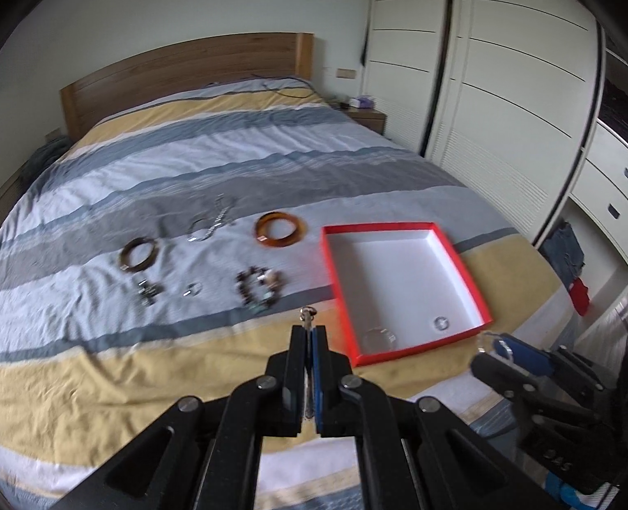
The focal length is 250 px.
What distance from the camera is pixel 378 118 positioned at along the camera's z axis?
1.616m

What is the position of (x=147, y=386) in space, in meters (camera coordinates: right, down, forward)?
(-0.185, 0.144, 0.207)

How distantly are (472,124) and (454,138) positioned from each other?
0.163 meters

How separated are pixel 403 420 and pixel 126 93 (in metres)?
1.946

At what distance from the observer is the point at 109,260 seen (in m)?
0.336

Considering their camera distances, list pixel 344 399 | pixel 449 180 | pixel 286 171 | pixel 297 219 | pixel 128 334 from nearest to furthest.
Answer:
pixel 344 399, pixel 128 334, pixel 297 219, pixel 286 171, pixel 449 180

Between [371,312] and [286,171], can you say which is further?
[286,171]

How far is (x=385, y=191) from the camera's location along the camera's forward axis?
0.517 meters

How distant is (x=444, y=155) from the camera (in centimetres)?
128.8

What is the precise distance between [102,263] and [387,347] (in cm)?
47.3

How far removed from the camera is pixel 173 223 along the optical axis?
41.3cm

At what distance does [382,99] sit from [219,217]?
5.758ft

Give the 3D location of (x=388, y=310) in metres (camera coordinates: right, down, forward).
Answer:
(0.099, 0.073, 0.319)

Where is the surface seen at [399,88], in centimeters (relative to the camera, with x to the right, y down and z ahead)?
(59.1, -115.8, 140.3)

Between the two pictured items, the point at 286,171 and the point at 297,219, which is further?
the point at 286,171

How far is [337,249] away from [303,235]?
6.0 cm

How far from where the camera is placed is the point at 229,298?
12.45 inches

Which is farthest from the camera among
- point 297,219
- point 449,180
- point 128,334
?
point 449,180

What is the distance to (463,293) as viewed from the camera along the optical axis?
0.333 m

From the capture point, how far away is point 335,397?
2.77 inches

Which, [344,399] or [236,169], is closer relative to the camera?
[344,399]

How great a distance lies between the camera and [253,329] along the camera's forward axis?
286 millimetres

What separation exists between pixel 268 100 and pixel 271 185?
977mm
